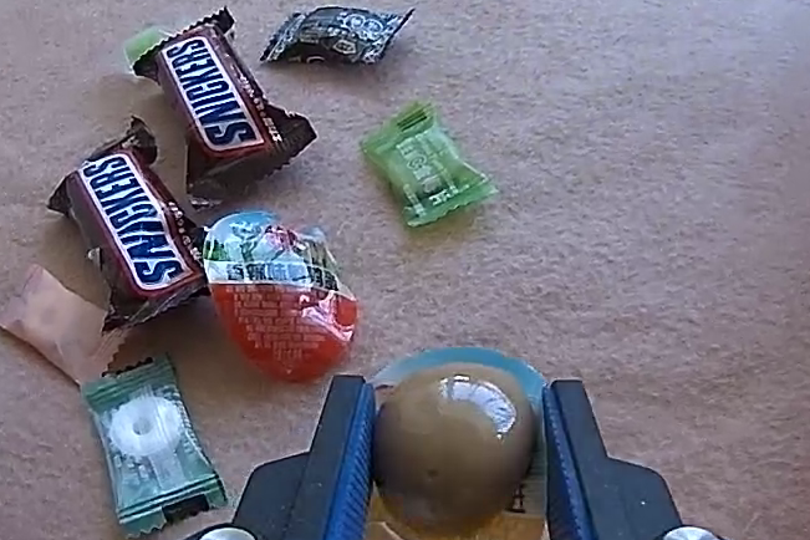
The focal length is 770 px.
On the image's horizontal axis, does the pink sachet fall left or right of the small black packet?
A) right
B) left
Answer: B)
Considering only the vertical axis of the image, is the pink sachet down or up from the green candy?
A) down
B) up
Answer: A)
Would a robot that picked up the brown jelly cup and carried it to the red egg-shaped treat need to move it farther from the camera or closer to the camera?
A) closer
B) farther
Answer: B)
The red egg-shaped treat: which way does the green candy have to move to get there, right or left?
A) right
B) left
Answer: B)
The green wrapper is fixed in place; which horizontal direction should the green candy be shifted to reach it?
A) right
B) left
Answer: B)
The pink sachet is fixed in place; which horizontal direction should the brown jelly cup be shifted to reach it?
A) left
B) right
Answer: A)
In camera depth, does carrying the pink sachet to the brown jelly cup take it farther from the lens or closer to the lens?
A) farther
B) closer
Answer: B)
